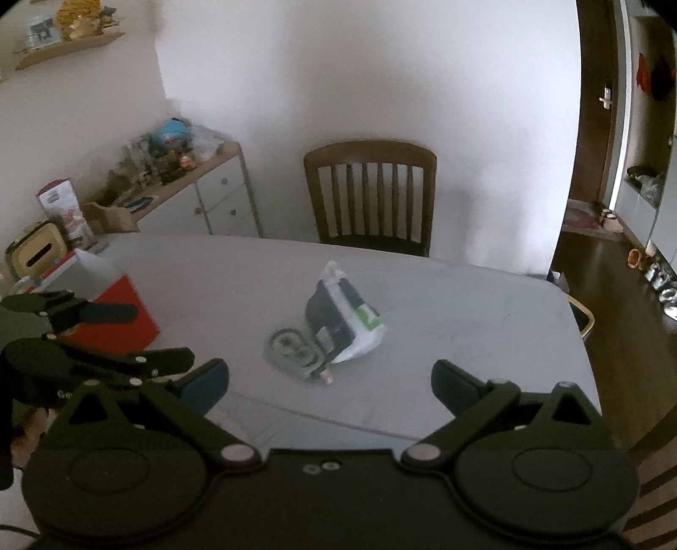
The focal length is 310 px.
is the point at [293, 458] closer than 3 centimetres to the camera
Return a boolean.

false

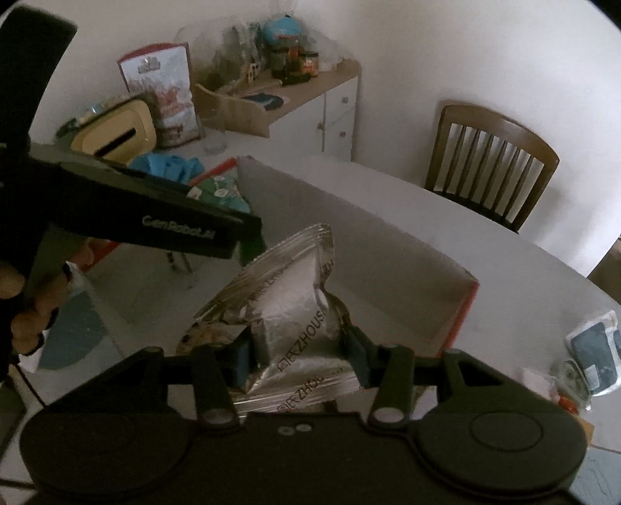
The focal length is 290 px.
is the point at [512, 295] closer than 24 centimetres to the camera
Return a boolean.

false

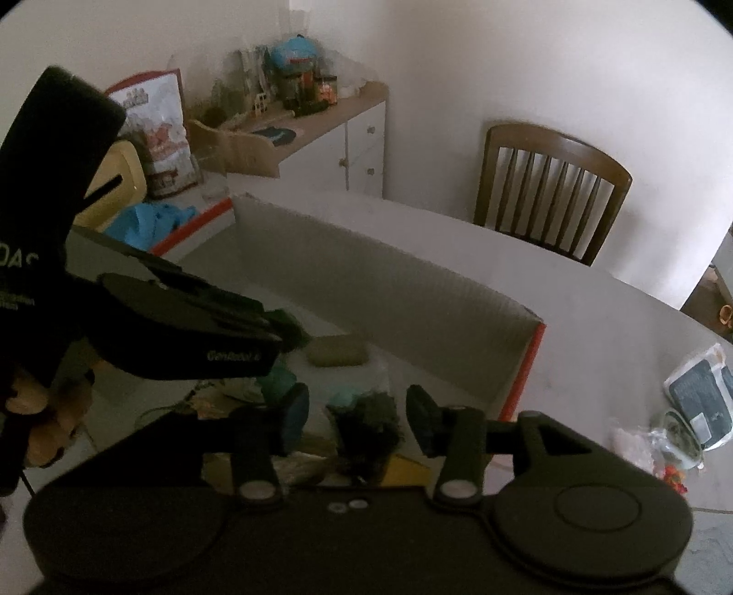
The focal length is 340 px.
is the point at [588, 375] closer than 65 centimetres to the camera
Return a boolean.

true

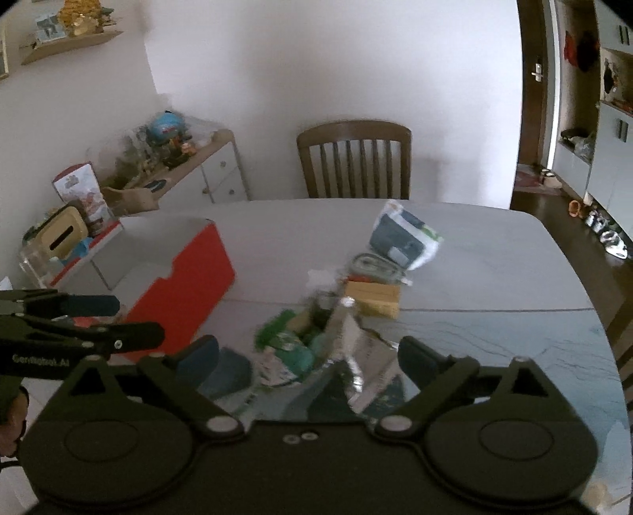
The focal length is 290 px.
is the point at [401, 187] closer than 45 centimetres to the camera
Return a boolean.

false

